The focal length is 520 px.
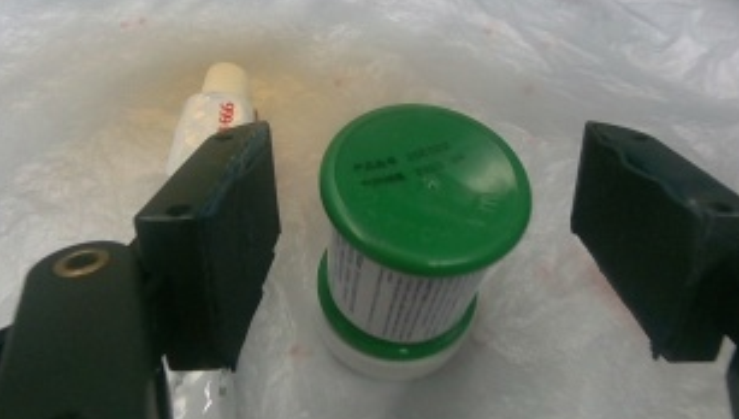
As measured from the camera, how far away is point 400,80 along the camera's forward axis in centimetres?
19.2

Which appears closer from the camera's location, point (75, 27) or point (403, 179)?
point (403, 179)

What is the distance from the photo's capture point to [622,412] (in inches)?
5.03

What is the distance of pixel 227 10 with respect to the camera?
20.5cm

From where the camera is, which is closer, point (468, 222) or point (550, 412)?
point (468, 222)

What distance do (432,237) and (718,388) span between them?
0.102m

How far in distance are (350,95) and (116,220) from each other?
0.279ft

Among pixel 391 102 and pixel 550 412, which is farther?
pixel 391 102

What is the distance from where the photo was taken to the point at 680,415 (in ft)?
0.422

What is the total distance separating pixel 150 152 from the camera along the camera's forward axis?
6.24 inches

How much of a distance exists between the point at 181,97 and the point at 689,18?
0.210m

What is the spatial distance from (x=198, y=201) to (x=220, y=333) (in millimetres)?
20

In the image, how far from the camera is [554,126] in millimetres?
183

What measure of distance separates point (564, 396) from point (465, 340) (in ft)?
0.091

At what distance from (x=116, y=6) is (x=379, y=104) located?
4.16 inches

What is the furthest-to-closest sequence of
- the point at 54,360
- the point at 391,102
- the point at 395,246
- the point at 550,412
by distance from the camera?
the point at 391,102, the point at 550,412, the point at 395,246, the point at 54,360

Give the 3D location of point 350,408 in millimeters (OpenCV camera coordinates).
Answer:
(-4, 46, 123)

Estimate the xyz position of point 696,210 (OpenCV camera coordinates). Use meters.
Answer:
(0.047, 0.000, 0.073)

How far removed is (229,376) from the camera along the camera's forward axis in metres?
0.119

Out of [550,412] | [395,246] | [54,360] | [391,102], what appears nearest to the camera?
[54,360]

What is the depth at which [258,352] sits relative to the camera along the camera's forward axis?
128 mm

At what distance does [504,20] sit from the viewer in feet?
0.727

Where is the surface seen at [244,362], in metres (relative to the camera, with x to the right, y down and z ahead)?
(-0.029, 0.036, 0.126)
